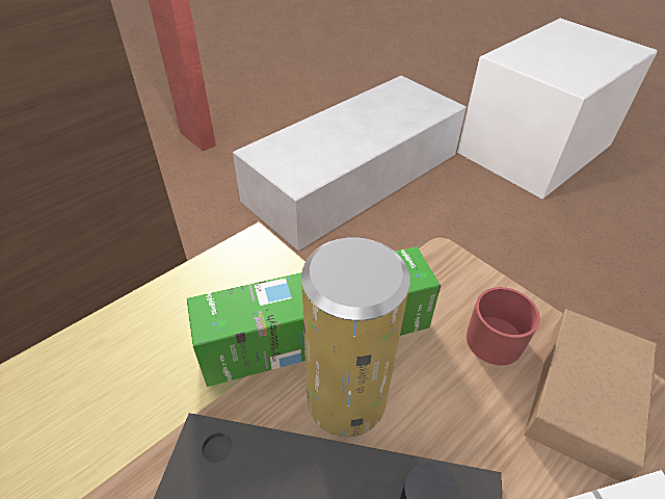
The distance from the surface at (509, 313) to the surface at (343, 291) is 194 millimeters.
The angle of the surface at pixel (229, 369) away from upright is 0 deg.
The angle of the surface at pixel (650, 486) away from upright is 90 deg.
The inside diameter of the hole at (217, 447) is 18 millimeters.
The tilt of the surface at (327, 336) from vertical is 0 deg.
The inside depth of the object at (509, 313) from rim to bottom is 33 millimeters.
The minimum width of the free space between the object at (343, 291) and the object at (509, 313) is 74 millimeters.
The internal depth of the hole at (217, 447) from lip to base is 5 millimeters.
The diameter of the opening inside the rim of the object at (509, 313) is 40 millimeters.
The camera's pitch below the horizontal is 46 deg.
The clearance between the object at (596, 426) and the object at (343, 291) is 90 millimeters.
